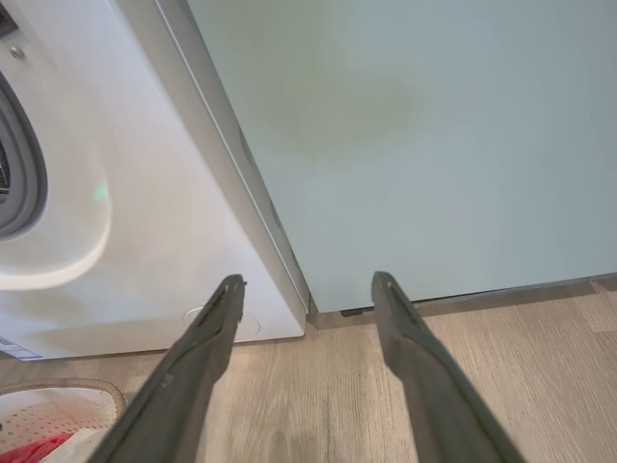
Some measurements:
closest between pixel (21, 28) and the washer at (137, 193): pixel (21, 28)
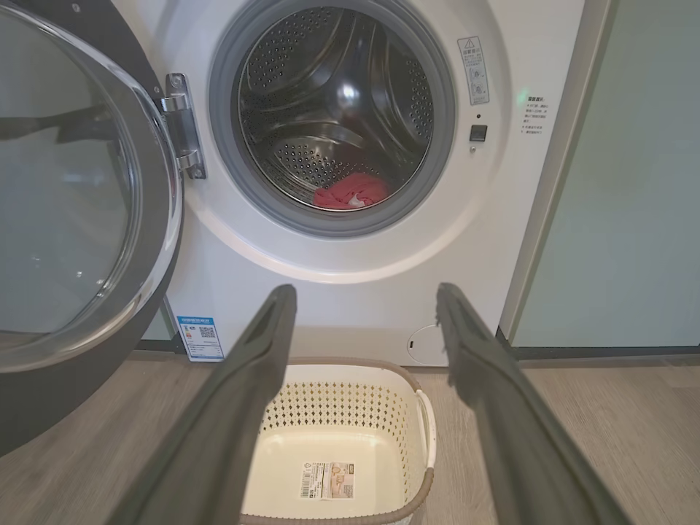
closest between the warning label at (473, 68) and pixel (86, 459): the warning label at (473, 68)
